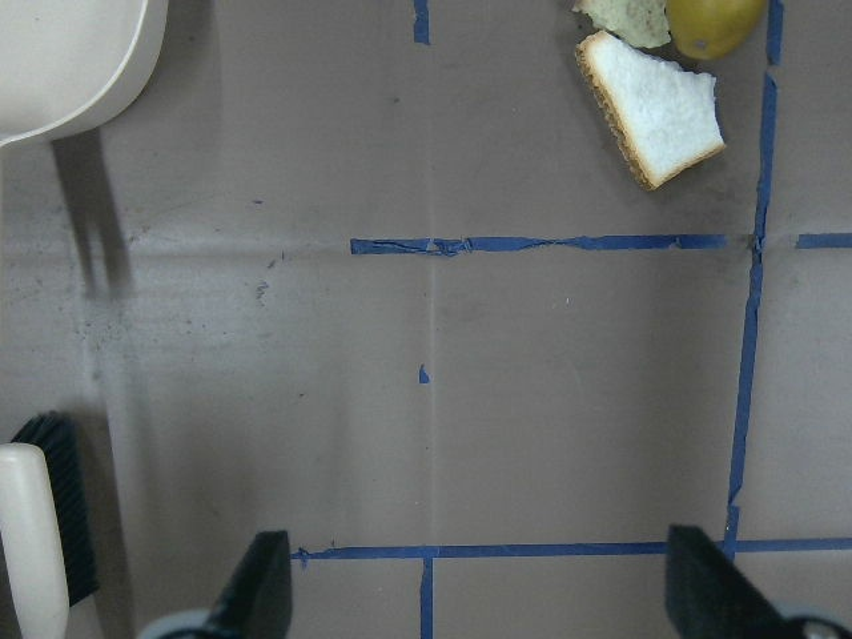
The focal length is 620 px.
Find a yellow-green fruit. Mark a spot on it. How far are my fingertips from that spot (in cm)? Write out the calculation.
Where the fingertips would meet: at (474, 542), depth: about 16.0 cm
Yellow-green fruit: at (708, 27), depth: about 36.7 cm
Forward = object depth - fingertip depth = 36.7 - 16.0 = 20.7 cm
Right of the fingertips: about 15.5 cm
Down from the fingertips: about -23.2 cm
Distance = sqrt(forward^2 + right^2 + down^2) = sqrt(20.7^2 + 15.5^2 + (-23.2)^2) = 34.7 cm
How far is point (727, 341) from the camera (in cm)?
45.5
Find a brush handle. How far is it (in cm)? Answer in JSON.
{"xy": [28, 511], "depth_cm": 41.9}
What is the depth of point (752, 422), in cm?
46.7
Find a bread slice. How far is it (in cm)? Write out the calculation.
Pixel: (658, 105)
Edges: (607, 119), (700, 73)
Apparent size = sqrt((700 - 607)^2 + (119 - 73)^2) = 104 px
Physical size: about 6.6 cm
Depth = focal length * physical size / apparent size = 620 * 6.6 / 104 = 39.3 cm
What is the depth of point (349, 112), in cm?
42.4
